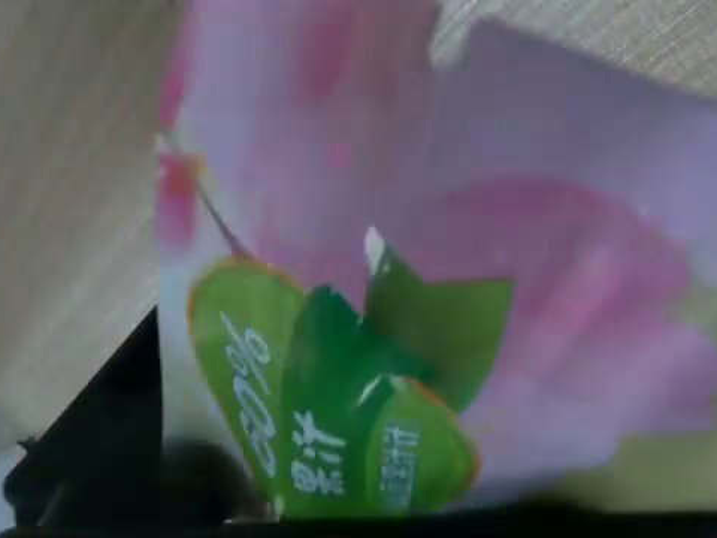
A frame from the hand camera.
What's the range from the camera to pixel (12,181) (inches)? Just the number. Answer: 12.1
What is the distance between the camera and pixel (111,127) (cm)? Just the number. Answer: 26.1
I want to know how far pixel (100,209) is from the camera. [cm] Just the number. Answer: 28.4
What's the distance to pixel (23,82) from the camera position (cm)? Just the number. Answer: 27.6
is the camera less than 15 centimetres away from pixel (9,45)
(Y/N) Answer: N.
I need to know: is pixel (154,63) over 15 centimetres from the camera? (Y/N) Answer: Y.
